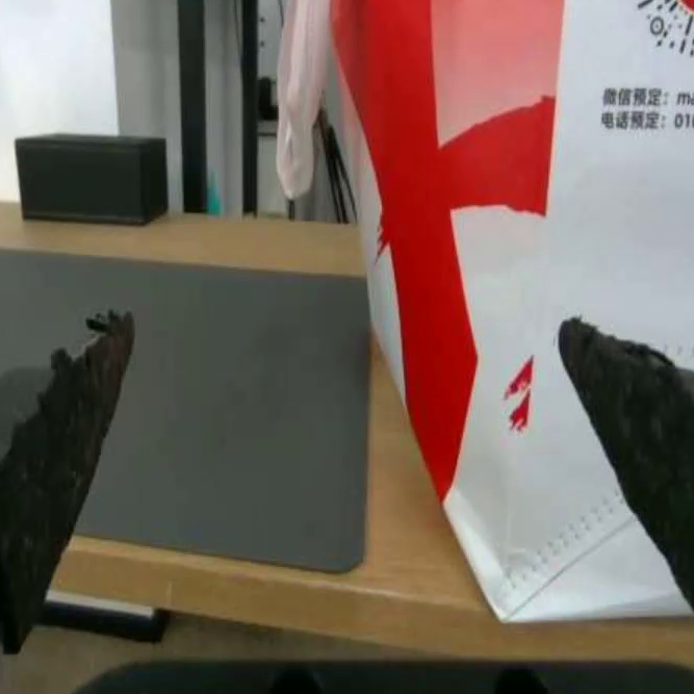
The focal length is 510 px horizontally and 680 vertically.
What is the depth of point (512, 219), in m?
0.200
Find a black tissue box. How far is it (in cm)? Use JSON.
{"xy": [77, 177], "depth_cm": 79.3}
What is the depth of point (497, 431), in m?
0.226
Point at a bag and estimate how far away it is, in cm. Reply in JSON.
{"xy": [572, 128], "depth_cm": 18.8}
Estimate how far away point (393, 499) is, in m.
0.310
